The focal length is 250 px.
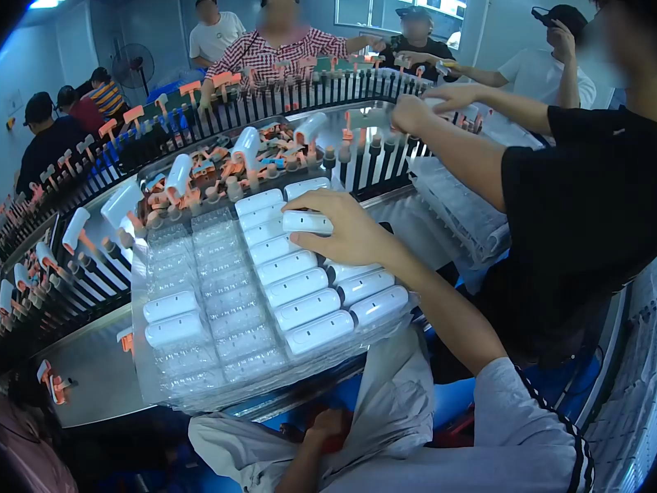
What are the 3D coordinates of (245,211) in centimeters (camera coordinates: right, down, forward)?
(-12.3, -5.2, 36.1)

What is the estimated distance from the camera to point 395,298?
0.971 feet

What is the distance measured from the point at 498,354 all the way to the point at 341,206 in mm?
314

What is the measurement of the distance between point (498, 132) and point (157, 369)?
113.3 cm

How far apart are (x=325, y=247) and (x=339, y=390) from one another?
3.476 ft

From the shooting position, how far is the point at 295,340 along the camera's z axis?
247 millimetres

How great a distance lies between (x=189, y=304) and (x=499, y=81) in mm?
1479

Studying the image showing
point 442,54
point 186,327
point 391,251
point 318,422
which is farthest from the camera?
point 442,54

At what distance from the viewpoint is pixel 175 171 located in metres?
0.311

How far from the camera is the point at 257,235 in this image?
336 mm

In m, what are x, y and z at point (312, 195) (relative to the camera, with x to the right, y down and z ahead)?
(-0.021, -0.065, 0.318)

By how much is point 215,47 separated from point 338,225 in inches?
92.62

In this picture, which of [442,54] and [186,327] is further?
[442,54]

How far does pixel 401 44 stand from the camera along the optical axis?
1.183m

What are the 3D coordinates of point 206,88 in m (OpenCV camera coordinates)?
(-0.484, -0.621, 0.765)

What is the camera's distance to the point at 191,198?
1.219ft

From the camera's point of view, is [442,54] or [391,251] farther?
[442,54]

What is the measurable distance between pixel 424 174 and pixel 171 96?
904mm

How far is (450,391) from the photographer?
3.134 feet

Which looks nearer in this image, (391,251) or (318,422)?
(391,251)

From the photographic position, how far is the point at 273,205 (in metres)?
0.365

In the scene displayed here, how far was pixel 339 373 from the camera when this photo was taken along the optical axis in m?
1.177

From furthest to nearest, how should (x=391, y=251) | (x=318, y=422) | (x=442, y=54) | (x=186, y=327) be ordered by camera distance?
(x=442, y=54) → (x=318, y=422) → (x=391, y=251) → (x=186, y=327)
